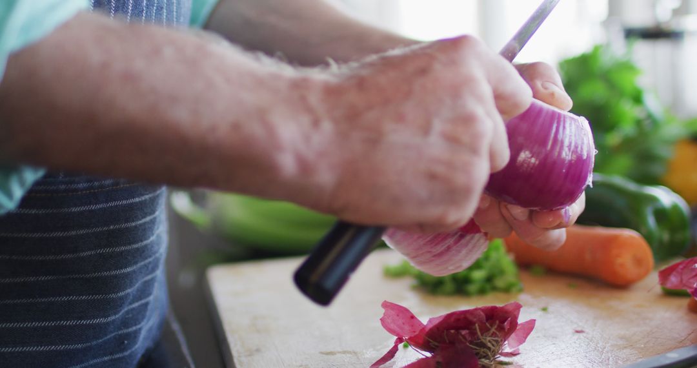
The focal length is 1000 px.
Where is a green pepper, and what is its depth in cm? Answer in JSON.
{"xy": [639, 213], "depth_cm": 78.4}
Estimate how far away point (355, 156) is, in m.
0.450
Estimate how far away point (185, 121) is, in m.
0.431
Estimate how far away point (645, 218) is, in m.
0.781
